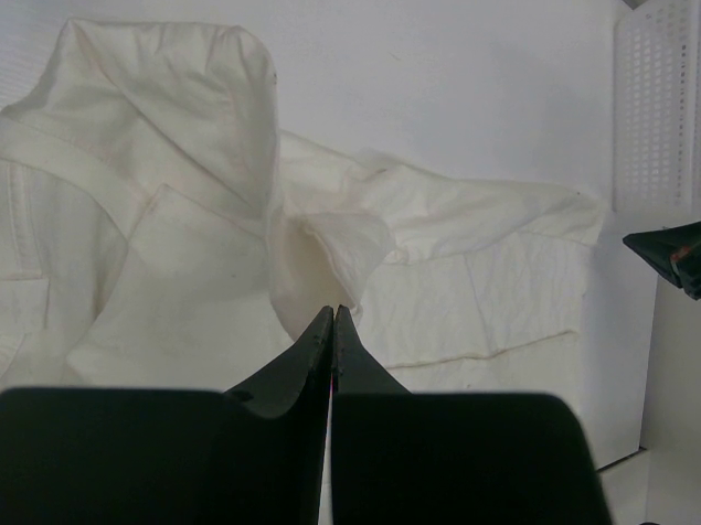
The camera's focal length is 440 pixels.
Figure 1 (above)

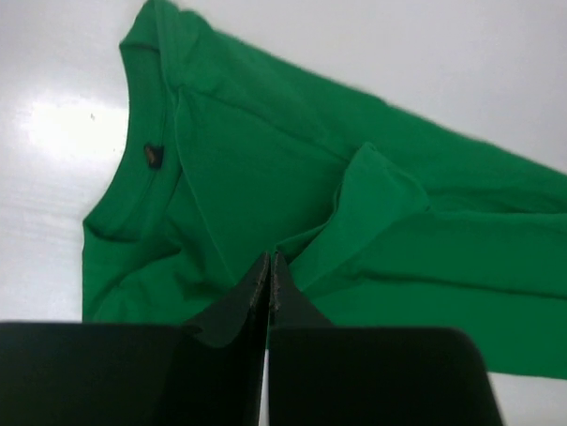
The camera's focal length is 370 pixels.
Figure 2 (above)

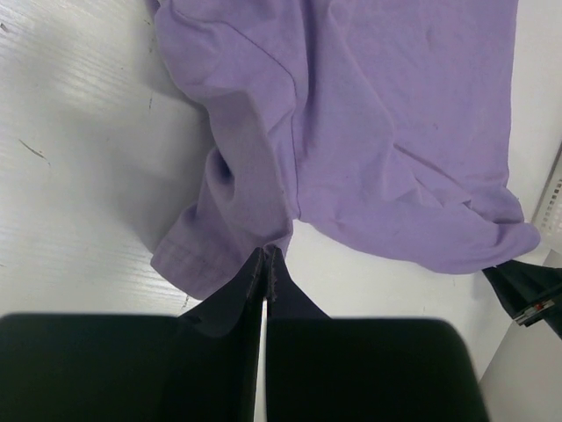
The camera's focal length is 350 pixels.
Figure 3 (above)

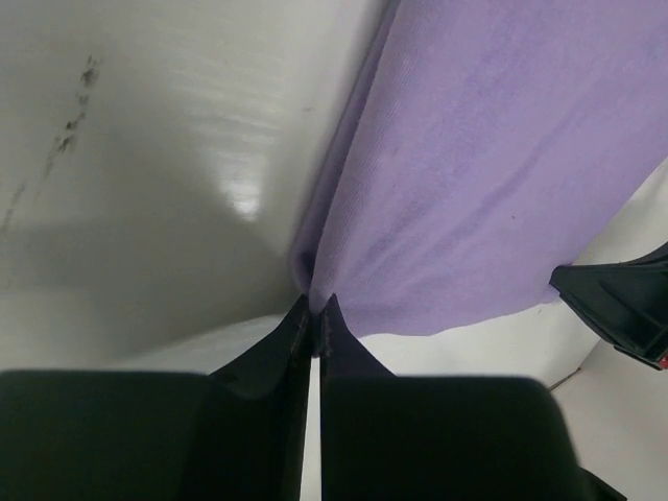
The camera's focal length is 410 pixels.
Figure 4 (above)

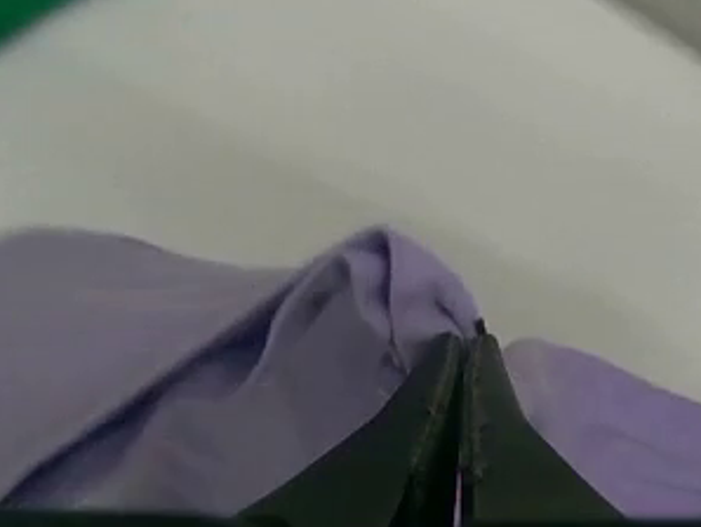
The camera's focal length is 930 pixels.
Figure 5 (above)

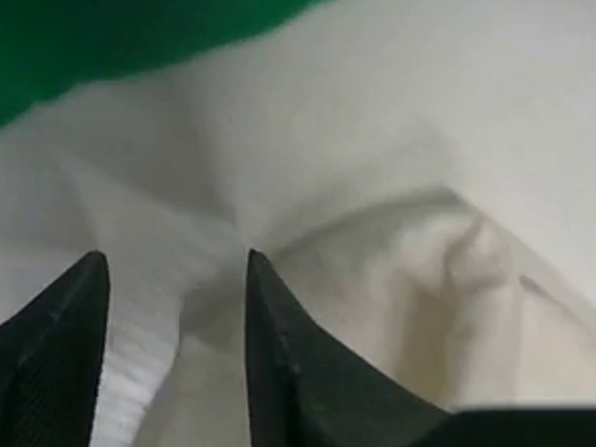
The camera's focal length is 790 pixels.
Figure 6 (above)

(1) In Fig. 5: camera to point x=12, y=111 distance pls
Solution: I'd say 18.6 in.
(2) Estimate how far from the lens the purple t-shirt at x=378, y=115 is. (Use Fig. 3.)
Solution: Depth: 10.5 in.
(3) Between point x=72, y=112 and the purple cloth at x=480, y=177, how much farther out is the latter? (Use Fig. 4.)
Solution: By about 3.5 in.
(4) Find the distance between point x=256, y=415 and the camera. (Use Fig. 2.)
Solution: It's roughly 2.6 in from the lens.
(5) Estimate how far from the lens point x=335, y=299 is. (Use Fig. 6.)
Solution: 6.7 in or so.
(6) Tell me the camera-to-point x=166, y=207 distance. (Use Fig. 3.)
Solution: I'd estimate 9.2 in.
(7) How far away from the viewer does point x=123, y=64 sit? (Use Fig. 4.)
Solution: Maybe 3.1 in.
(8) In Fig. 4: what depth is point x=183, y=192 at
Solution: 3.9 in or so.
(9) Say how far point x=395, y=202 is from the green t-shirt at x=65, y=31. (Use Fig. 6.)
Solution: It comes to 3.3 in.
